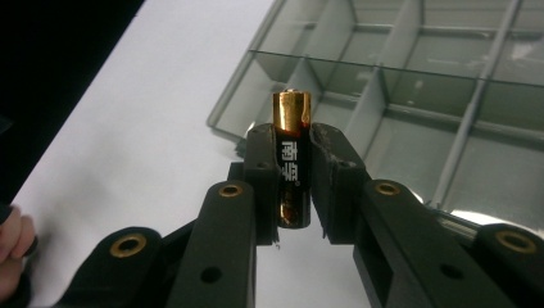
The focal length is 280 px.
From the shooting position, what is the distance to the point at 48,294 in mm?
272

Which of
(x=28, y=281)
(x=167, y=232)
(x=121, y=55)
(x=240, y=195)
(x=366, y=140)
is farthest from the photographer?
(x=121, y=55)

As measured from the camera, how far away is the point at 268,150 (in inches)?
3.31

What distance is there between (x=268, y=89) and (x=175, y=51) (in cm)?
16.7

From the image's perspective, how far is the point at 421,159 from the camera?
0.161m

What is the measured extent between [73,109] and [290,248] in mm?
410

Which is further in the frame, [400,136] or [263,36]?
[263,36]

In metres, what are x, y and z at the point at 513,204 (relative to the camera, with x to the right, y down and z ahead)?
(0.118, 0.025, 0.134)

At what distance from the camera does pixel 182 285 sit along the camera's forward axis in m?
0.047

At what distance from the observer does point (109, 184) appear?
29.5cm

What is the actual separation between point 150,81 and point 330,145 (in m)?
0.311

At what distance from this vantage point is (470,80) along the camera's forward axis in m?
0.126

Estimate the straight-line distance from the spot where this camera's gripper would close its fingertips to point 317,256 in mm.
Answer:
81

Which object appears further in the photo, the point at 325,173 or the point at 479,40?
the point at 479,40

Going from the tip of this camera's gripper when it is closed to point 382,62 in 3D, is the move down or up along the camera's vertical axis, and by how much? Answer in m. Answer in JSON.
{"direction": "up", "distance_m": 0.057}

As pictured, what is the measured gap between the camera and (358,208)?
0.077 meters

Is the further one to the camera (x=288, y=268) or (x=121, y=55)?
(x=121, y=55)

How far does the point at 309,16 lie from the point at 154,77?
19.9cm

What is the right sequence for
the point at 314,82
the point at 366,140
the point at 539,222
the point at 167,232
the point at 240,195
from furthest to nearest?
1. the point at 167,232
2. the point at 314,82
3. the point at 366,140
4. the point at 539,222
5. the point at 240,195

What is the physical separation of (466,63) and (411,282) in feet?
0.567

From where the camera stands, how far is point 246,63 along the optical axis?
20.5 centimetres

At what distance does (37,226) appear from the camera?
0.331 m

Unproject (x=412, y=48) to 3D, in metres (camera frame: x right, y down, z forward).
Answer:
(0.096, -0.072, 0.189)

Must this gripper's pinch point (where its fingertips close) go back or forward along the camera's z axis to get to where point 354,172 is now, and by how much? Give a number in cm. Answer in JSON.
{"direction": "back", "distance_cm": 3.6}

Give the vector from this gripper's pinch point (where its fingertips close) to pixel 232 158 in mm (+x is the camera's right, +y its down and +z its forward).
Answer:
(-40, -3, 116)

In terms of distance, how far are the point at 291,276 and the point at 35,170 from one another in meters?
0.415

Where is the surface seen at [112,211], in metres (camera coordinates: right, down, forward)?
(-0.158, 0.057, 0.276)
